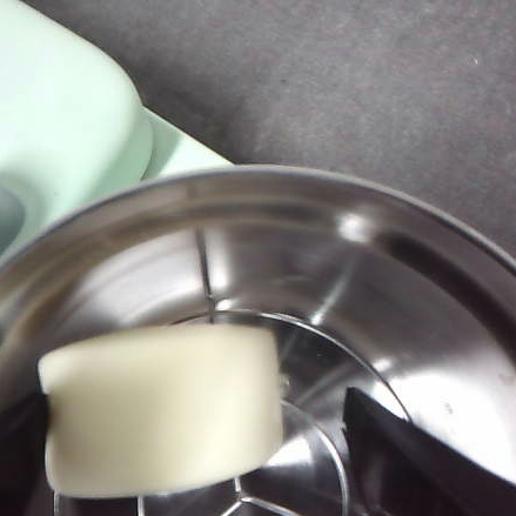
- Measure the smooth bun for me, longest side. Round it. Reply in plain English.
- close to 6 cm
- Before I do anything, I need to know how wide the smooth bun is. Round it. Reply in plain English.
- Maybe 4 cm.
